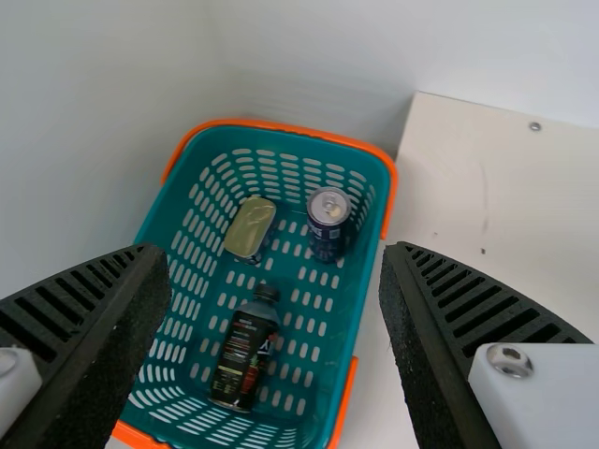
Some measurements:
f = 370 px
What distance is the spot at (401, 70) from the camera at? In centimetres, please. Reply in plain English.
The spot at (401, 70) has a depth from the camera of 51.4 centimetres.
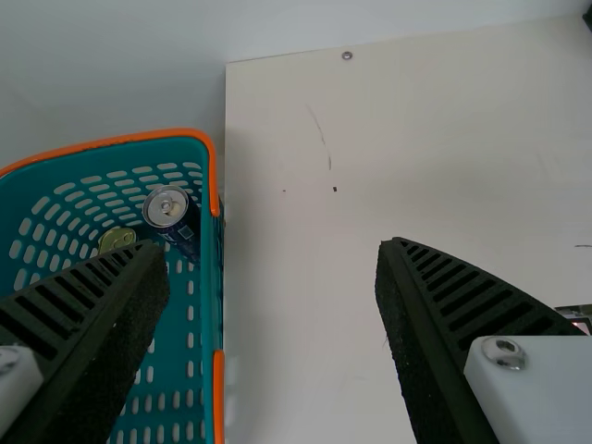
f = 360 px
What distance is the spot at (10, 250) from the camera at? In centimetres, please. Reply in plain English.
The spot at (10, 250) has a depth from the camera of 40.1 centimetres.
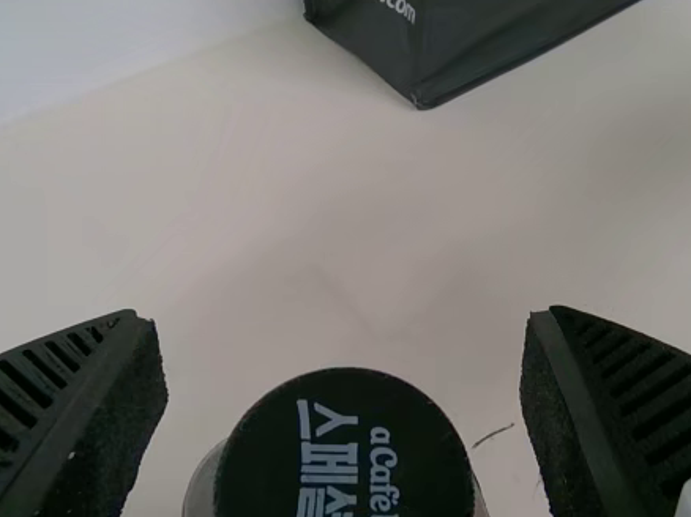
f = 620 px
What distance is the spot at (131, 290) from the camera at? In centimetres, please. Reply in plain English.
The spot at (131, 290) has a depth from the camera of 31.0 centimetres.
